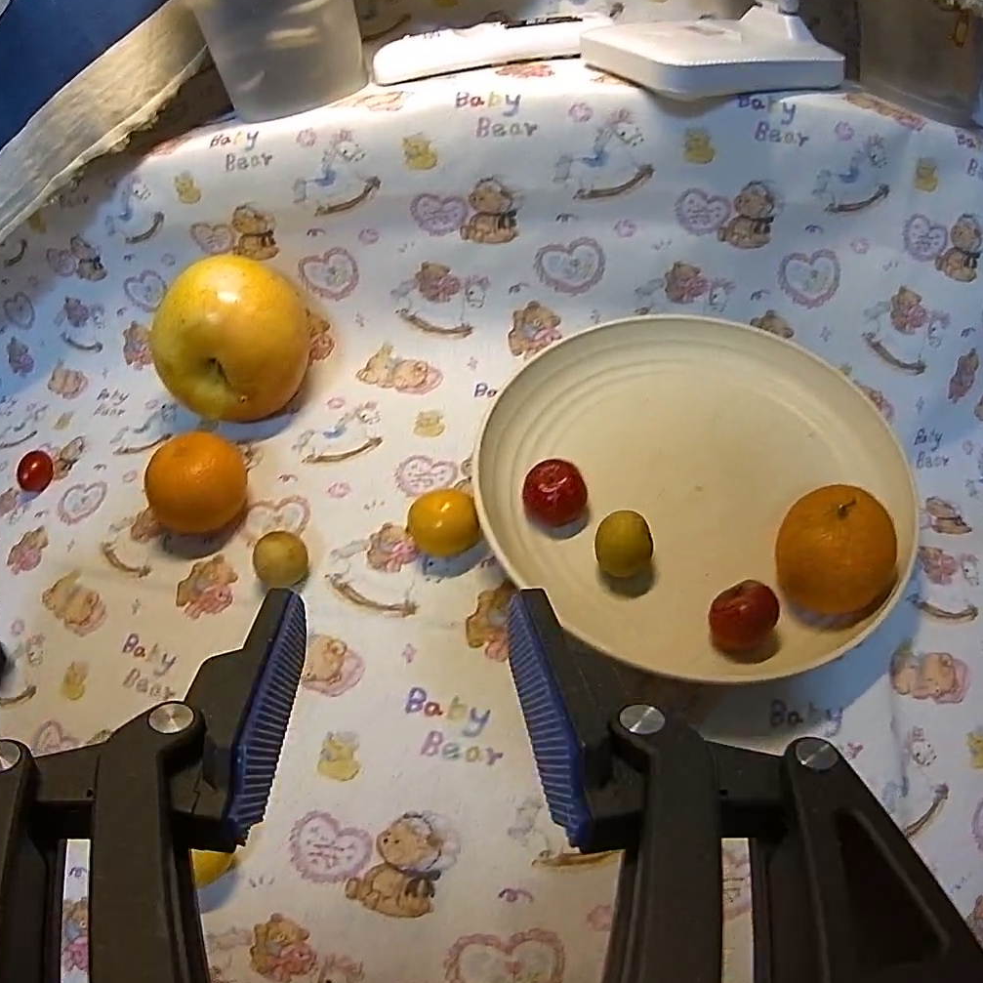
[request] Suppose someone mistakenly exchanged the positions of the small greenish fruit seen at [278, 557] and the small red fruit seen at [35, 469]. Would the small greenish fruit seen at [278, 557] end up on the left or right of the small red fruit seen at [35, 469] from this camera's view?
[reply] Left
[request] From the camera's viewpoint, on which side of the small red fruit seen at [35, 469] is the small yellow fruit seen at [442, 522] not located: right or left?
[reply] Left
